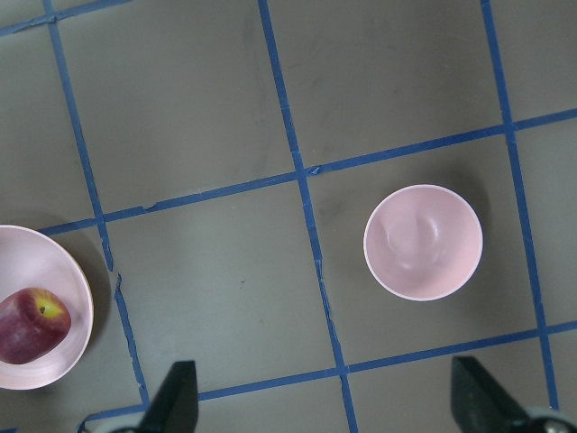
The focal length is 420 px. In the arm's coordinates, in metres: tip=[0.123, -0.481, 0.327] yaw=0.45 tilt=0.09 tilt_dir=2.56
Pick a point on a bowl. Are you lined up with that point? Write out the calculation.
Bowl: pixel (424, 234)
Where the gripper would land: (316, 260)
Error right in the picture ≈ 0.119 m
Error up in the picture ≈ 0.029 m
Picture right, in the arm's axes = (cos(yaw), sin(yaw)) = (cos(0.45), sin(0.45)) = (0.900, 0.435)
Picture up, in the arm's axes = (-sin(yaw), cos(yaw)) = (-0.435, 0.900)
Move = error right × picture right + error up × picture up = 0.119 × (0.900, 0.435) + 0.029 × (-0.435, 0.900) = (0.094, 0.078) m
New position = tip + move = (0.123, -0.481) + (0.094, 0.078) = (0.217, -0.403) m
Length of the move = √(0.094² + 0.078²) = 0.122 m
Lined up (within 0.02 m)? 0.122 ≥ 0.02, so no
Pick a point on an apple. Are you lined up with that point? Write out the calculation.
Apple: pixel (34, 317)
Where the gripper would land: (316, 260)
Error right in the picture ≈ -0.291 m
Error up in the picture ≈ -0.046 m
Picture right, in the arm's axes = (cos(yaw), sin(yaw)) = (cos(0.45), sin(0.45)) = (0.900, 0.435)
Picture up, in the arm's axes = (-sin(yaw), cos(yaw)) = (-0.435, 0.900)
Move = error right × picture right + error up × picture up = -0.291 × (0.900, 0.435) + (-0.046) × (-0.435, 0.900) = (-0.242, -0.168) m
New position = tip + move = (0.123, -0.481) + (-0.242, -0.168) = (-0.119, -0.649) m
Length of the move = √((-0.242)² + (-0.168)²) = 0.295 m
Lined up (within 0.02 m)? 0.295 ≥ 0.02, so no
